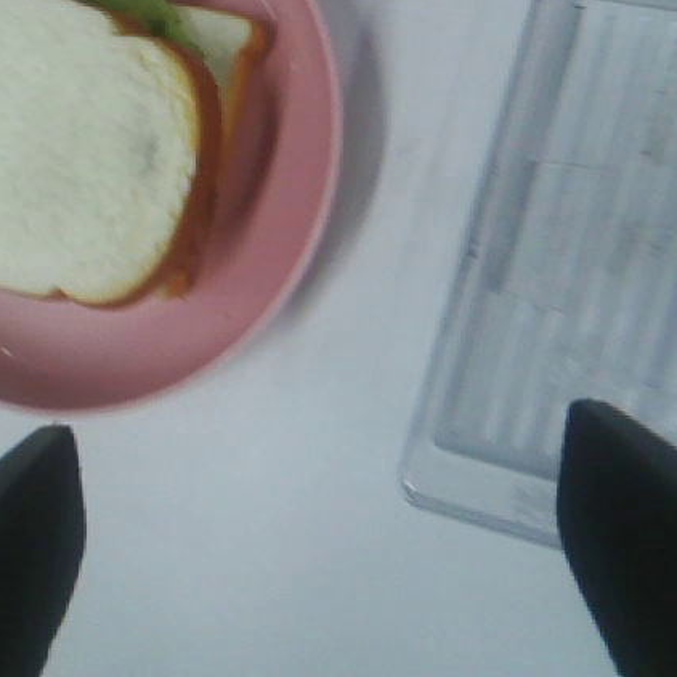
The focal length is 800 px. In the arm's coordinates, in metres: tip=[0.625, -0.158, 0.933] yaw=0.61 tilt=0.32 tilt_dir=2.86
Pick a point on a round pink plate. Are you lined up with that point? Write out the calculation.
Round pink plate: pixel (42, 355)
Going straight down, the gripper lands at: (394, 289)
Offset right in the picture ~ -0.138 m
Offset up in the picture ~ -0.030 m
Picture right, in the arm's axes = (cos(yaw), sin(yaw)) = (cos(0.61), sin(0.61)) = (0.820, 0.573)
Picture up, in the arm's axes = (-sin(yaw), cos(yaw)) = (-0.573, 0.820)
Move = offset right * picture right + offset up * picture up = -0.138 * (0.820, 0.573) + (-0.030) * (-0.573, 0.820) = (-0.096, -0.104) m
Target = tip + move = (0.625, -0.158) + (-0.096, -0.104) = (0.529, -0.262) m
Distance to move = sqrt((-0.096)**2 + (-0.104)**2) = 0.142 m
Lined up (within 0.02 m)? 0.142 >= 0.02, so no
